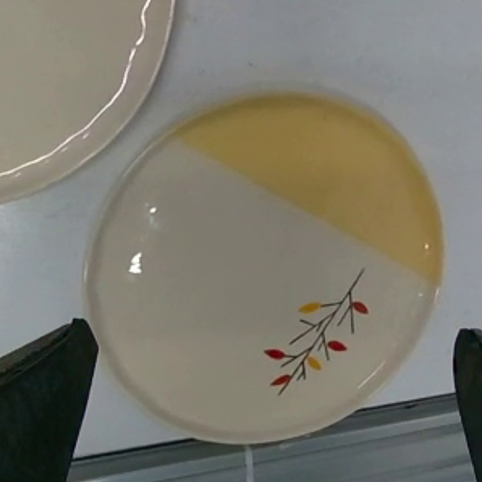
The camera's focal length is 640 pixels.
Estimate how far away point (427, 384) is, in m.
0.432
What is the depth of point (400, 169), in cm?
36.4
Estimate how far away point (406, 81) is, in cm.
35.3
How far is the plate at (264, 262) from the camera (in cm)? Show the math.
True span ≈ 21.0 cm
Edge pixels: (141, 402), (390, 128)
Apparent span = √((390 - 141)² + (402 - 128)²) = 370 px
Depth = focal length × true span / apparent span = 640 × 21.0 / 370 = 36.3 cm
